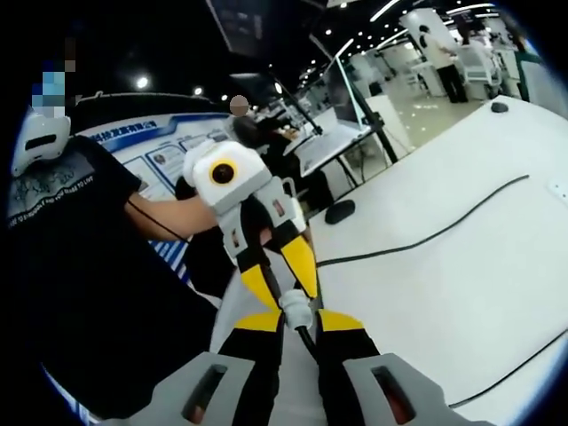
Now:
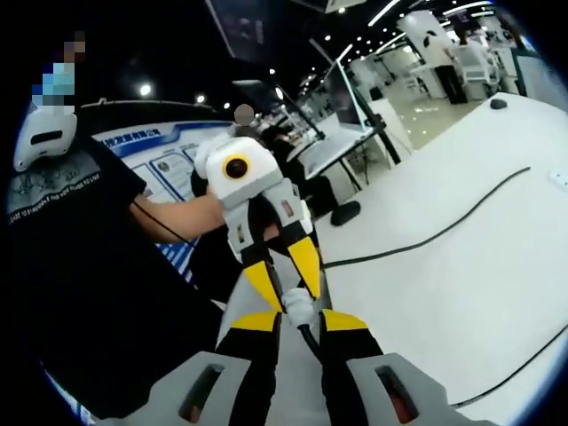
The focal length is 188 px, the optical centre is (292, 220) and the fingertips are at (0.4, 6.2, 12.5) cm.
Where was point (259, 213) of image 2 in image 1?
[251, 216]
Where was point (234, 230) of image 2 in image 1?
[229, 234]
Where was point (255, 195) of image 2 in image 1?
[246, 197]
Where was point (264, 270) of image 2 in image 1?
[260, 274]
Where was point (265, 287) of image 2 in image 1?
[262, 290]
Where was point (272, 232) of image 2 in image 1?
[265, 236]
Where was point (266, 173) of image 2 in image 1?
[254, 175]
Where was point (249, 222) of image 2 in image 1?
[243, 225]
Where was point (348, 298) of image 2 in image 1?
[343, 296]
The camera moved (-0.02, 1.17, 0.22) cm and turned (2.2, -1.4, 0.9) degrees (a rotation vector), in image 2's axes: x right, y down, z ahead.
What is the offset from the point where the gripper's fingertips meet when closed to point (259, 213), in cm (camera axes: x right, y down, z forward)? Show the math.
Same point in image 1: (251, 216)
Lens distortion: small
Corrected for the turn = (251, 216) rotated by (-2.2, 1.4, -0.9) degrees = (256, 224)
Shift in y = 224 - 213 = 11 px
Pixels from centre = 224 - 220 = 4 px
Depth = (focal length × move down - pixels from centre × move ahead) / shift = (188 × 1.17 - 4 × 0.22) / 11 = (219.96 - 0.88) / 11 = 219.08 / 11 = 19.9 cm
Right of the camera = (x - centre x) × depth / focal length = (259 - 292) × 19.9 / 188 = -3.5 cm
Down from the camera = (y - centre y) × depth / focal length = (213 - 220) × 19.9 / 188 = -0.7 cm
From the fingertips = (right, down, depth) - fingertips = (-3.5, -0.7, 19.9) - (0.4, 6.2, 12.5) = (-3.9, -6.9, 7.4) cm
Between the fingers? no
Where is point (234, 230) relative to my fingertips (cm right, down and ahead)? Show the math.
Same point in image 1: (229, 234)
Lens distortion: small
Corrected for the turn = (229, 234) rotated by (-2.2, 1.4, -0.9) degrees = (234, 242)
Shift in y = 242 - 230 = 12 px
Pixels from centre = 242 - 220 = 22 px
Depth = (focal length × move down - pixels from centre × move ahead) / shift = (188 × 1.17 - 22 × 0.22) / 12 = (219.96 - 4.84) / 12 = 215.12 / 12 = 17.9 cm
Right of the camera ≈ -5.7 cm
Down from the camera ≈ 1.0 cm
From the fingertips = (right, down, depth) - fingertips = (-5.7, 1.0, 17.9) - (0.4, 6.2, 12.5) = (-6.1, -5.2, 5.4) cm
Between the fingers? no
